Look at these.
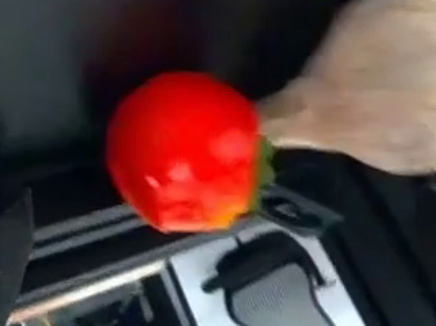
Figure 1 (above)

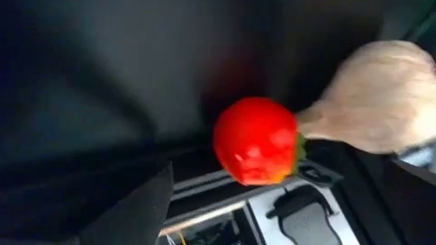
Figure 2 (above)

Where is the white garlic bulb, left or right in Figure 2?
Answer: right
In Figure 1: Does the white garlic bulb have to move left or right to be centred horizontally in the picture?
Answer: left
